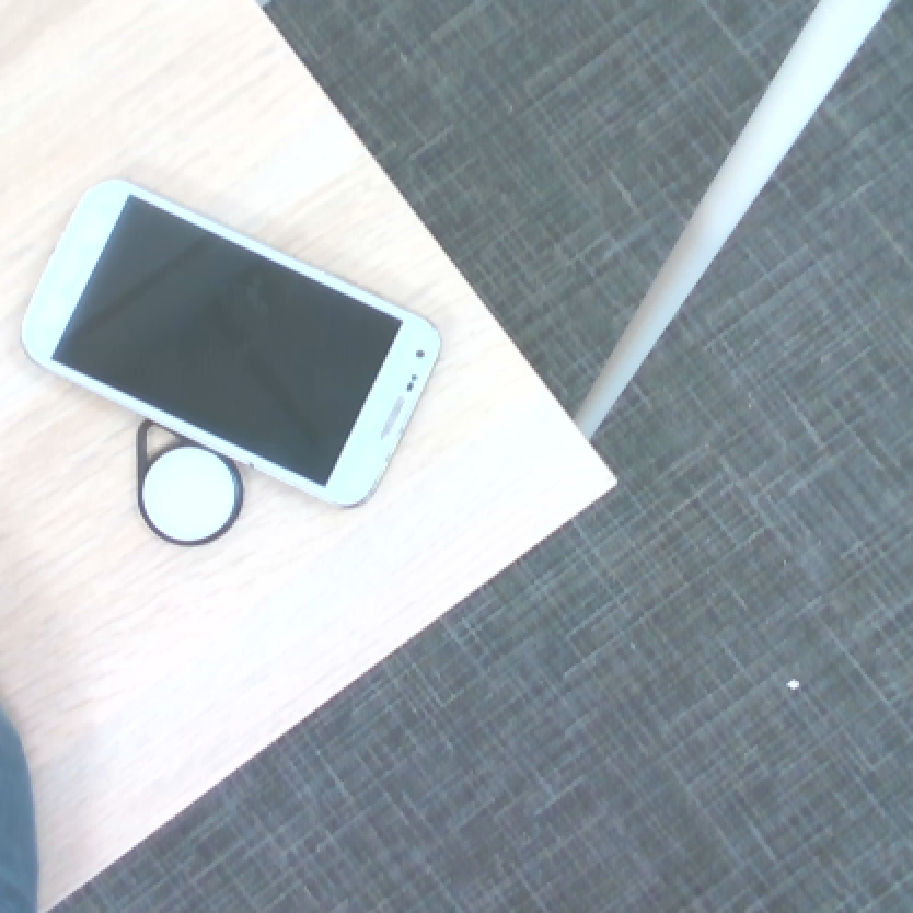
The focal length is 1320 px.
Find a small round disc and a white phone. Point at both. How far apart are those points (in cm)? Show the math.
Small round disc: at (187, 495), depth: about 44.3 cm
White phone: at (233, 342), depth: about 43.9 cm
Gap in the image plane: about 5.4 cm
Depth gap = 44.3 - 43.9 = 0.4 cm
Straight-line distance = sqrt(gap in the image plane^2 + depth gap^2) = sqrt(5.4^2 + 0.4^2) = 5.4 cm
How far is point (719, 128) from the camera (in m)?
1.298
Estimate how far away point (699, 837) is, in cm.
123.5
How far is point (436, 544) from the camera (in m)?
0.442
